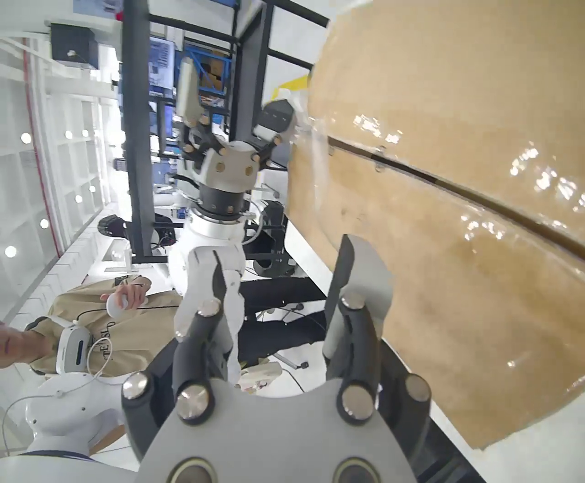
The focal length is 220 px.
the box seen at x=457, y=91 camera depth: 116 mm
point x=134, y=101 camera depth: 537 mm
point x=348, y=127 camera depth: 193 mm
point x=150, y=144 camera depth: 724 mm
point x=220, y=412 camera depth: 61 mm
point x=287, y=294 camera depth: 1046 mm
